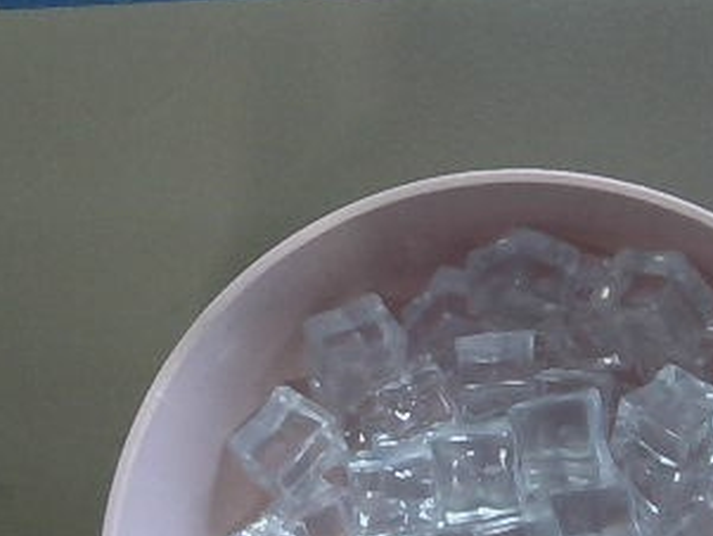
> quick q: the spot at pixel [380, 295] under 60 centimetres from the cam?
yes
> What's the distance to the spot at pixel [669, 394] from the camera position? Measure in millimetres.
289 millimetres
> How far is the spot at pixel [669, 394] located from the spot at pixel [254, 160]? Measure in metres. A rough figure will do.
0.16 metres
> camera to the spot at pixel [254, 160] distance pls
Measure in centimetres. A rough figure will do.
38 centimetres
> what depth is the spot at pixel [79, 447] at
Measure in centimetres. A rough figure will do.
38 centimetres
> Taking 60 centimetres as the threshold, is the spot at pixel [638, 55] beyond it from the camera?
no
